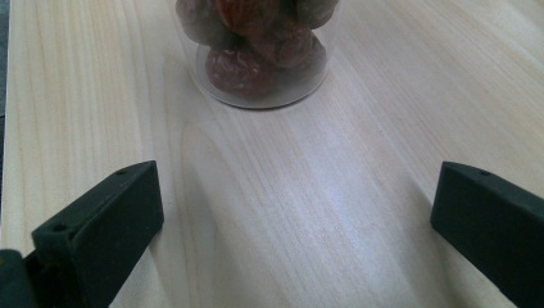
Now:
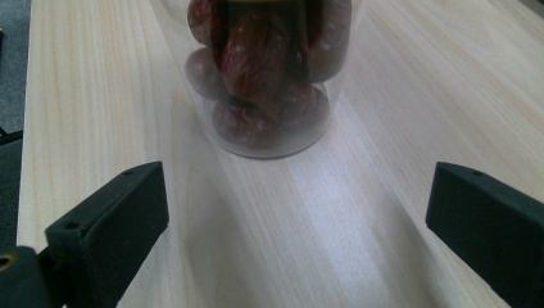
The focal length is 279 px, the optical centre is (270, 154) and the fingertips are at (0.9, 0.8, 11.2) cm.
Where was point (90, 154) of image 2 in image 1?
[79, 111]
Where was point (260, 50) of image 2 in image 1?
out of view
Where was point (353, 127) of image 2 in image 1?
[350, 79]
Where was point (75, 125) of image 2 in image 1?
[61, 83]
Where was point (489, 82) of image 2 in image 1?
[484, 36]
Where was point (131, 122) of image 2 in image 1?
[121, 79]
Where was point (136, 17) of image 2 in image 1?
out of view
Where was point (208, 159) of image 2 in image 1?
[202, 112]
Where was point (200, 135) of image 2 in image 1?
[194, 89]
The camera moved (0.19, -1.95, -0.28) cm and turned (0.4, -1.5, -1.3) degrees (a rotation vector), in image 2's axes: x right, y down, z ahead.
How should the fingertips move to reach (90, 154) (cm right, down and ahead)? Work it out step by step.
In image 1: (79, 111)
Lens distortion: small
Corrected for the turn = (79, 111) rotated by (-0.4, 1.5, 1.3) degrees = (91, 110)
Disparity in y = 110 - 154 = -44 px
Pixels from centre = 110 - 154 = -44 px
Depth = (focal length * move down - pixels from centre * move ahead) / disparity = (279 * (-1.95) - (-44) * (-0.28)) / (-44) = (-544.05 - 12.32) / (-44) = -556.37 / (-44) = 12.6 cm
Right of the camera = (x - centre x) * depth / focal length = (90 - 270) * 12.6 / 279 = -8.1 cm
Down from the camera = (y - centre y) * depth / focal length = (154 - 154) * 12.6 / 279 = 0.0 cm
Offset = (right, down, depth) - fingertips = (-8.1, 0.0, 12.6) - (0.9, 0.8, 11.2) = (-9.0, -0.8, 1.4) cm
Between the fingers? no
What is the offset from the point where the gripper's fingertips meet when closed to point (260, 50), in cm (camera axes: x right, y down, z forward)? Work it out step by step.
In image 1: out of view, so can't triangulate
Estimated depth: about 8.0 cm
Right of the camera = (x - centre x) * depth / focal length = (260 - 270) * 8.0 / 279 = -0.3 cm
Down from the camera = (y - centre y) * depth / focal length = (50 - 154) * 8.0 / 279 = -3.0 cm
Offset = (right, down, depth) - fingertips = (-0.3, -3.0, 8.0) - (0.9, 0.8, 11.2) = (-1.2, -3.8, -3.2) cm
Between the fingers? no
